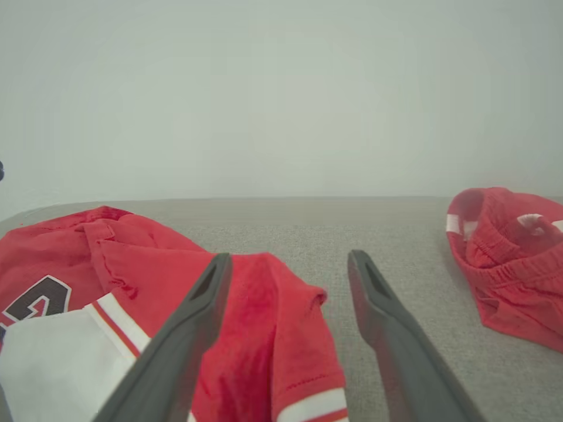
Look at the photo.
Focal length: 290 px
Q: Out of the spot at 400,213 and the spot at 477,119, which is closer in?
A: the spot at 400,213
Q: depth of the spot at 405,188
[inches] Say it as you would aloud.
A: twenty-four inches
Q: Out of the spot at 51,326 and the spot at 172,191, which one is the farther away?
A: the spot at 172,191
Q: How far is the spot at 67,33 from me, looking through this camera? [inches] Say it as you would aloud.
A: twenty-four inches
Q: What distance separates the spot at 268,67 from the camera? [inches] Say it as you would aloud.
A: twenty-two inches
